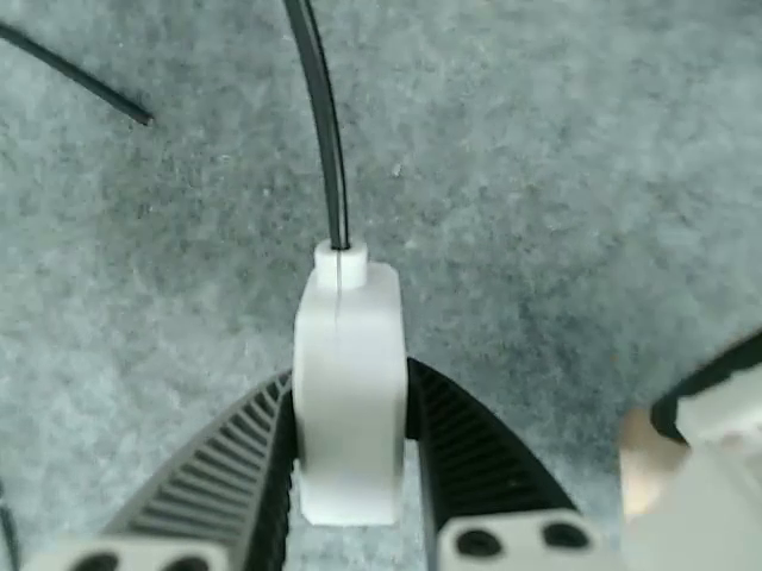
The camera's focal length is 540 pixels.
Width across the white plug @ x=347, y=345, please. (in meters)
Roughly 0.023 m.
What size is the white plug @ x=347, y=345 along its longest edge (meters)?
0.060 m.
